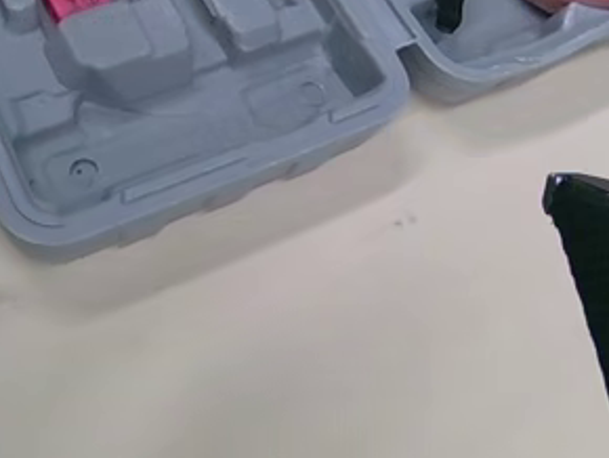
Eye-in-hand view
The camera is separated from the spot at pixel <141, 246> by 215mm.
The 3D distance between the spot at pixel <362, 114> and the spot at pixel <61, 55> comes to 85mm.
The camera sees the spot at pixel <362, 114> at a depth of 231mm.
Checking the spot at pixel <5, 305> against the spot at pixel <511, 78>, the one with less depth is the spot at pixel <5, 305>.
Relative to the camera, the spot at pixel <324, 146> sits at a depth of 224mm.
